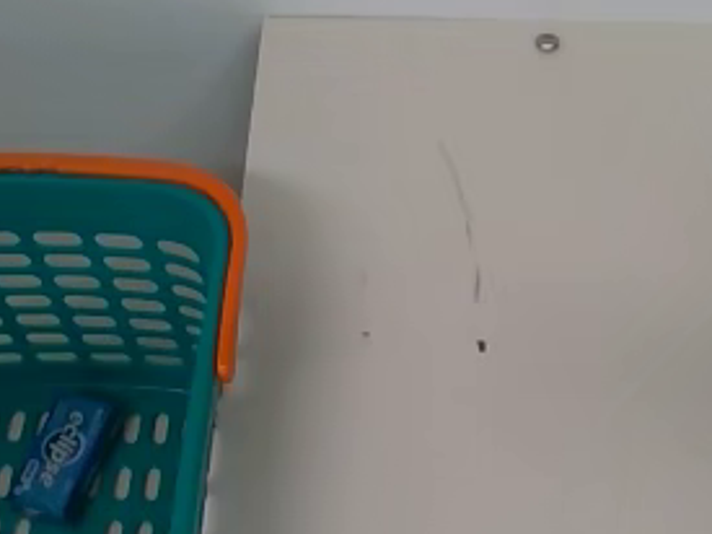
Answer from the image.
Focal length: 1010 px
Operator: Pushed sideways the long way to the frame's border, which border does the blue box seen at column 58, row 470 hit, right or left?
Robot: Right.
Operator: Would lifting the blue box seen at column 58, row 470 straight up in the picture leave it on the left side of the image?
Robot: Yes.
